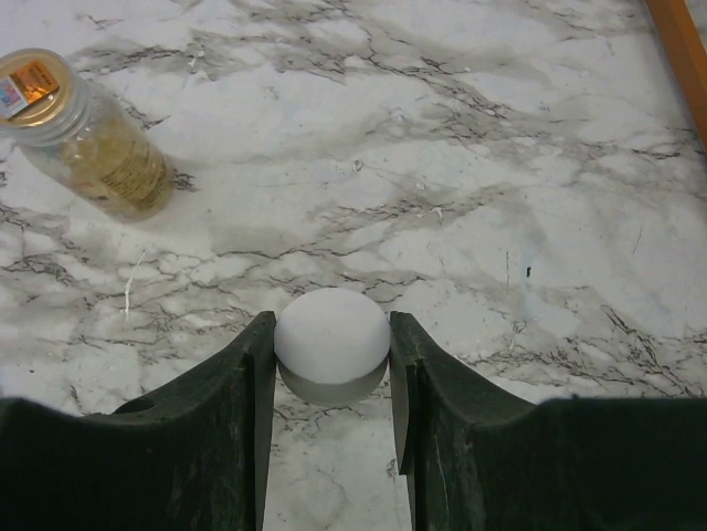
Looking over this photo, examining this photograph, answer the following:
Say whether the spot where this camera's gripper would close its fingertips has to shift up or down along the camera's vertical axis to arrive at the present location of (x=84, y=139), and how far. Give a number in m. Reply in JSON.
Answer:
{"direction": "up", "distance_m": 0.076}

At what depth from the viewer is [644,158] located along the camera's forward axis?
27.5cm

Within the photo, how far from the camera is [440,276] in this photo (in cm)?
25.6

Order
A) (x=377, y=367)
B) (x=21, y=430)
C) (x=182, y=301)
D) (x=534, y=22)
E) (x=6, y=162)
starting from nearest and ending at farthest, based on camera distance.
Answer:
(x=21, y=430) → (x=377, y=367) → (x=182, y=301) → (x=6, y=162) → (x=534, y=22)

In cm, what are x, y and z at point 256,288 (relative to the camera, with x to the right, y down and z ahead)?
(-5.8, 1.2, 25.4)

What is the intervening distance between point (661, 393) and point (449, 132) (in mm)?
196

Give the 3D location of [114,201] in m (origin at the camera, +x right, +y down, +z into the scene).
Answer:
(-0.132, -0.036, 0.236)

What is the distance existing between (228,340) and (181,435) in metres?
0.20

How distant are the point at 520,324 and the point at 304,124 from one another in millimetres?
183

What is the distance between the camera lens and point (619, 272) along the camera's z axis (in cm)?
25.6

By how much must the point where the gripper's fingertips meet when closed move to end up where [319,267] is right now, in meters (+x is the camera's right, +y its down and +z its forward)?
(-0.014, -0.018, 0.108)

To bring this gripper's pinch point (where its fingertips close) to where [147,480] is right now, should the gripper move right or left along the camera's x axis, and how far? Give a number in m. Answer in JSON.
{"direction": "left", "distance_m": 0.018}

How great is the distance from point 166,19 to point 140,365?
24.0cm

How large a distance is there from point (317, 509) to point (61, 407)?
0.496ft

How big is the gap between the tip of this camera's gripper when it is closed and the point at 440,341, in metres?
0.11

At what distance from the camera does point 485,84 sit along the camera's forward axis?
0.953ft

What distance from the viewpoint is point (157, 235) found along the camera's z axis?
263 mm

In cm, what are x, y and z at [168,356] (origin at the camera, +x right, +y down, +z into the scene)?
(-10.6, 5.0, 24.4)

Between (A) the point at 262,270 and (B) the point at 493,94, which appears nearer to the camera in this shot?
(A) the point at 262,270

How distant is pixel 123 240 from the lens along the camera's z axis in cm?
26.2

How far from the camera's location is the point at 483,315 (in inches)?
9.83

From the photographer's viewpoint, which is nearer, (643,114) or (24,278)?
(24,278)

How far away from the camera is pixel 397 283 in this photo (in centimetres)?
25.5

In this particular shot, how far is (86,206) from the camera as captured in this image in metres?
0.27

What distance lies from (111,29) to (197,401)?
331 millimetres

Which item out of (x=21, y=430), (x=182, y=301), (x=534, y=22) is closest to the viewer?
(x=21, y=430)
